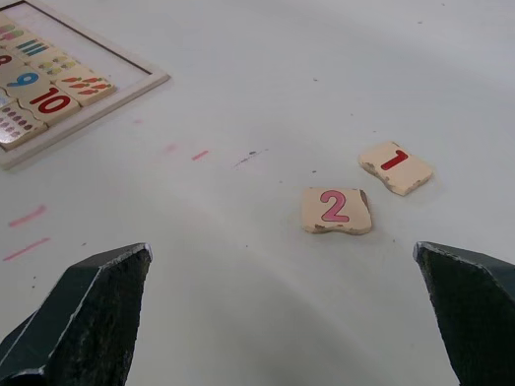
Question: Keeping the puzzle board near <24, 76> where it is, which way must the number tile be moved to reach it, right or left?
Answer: left

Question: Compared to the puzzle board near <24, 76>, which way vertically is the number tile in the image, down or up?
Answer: down

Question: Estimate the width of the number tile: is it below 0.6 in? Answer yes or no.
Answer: no

